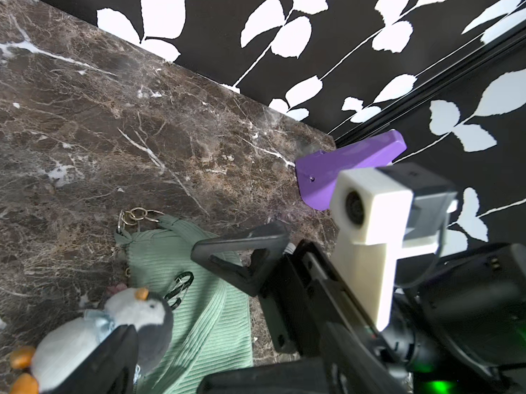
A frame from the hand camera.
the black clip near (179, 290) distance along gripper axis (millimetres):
135
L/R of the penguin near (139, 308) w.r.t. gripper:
left
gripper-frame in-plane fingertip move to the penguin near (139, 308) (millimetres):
left: 72, down: 71
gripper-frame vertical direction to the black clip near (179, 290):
down
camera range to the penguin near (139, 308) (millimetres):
191
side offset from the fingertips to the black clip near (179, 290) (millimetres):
left: 56
